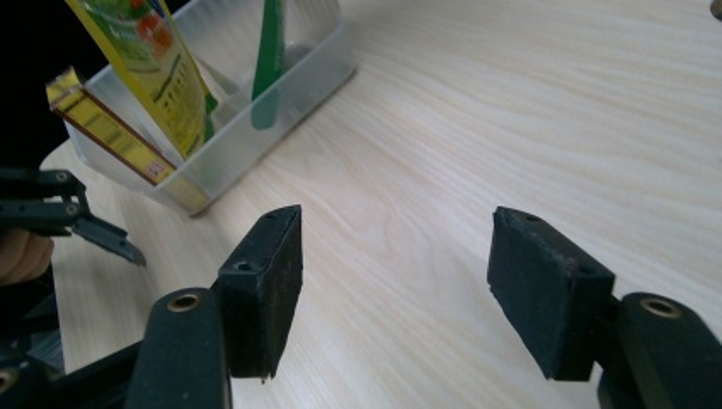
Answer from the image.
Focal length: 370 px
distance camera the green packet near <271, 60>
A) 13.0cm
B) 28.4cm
B
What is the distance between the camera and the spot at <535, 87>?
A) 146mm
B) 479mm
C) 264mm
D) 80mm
C
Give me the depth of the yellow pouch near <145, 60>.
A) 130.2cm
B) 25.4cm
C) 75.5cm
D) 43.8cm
B
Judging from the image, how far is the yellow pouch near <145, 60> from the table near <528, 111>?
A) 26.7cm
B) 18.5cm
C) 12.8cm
A
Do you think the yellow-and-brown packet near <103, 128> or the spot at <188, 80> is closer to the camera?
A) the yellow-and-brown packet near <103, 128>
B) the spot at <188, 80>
A
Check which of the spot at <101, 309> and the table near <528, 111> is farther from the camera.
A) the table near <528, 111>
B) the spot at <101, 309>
B
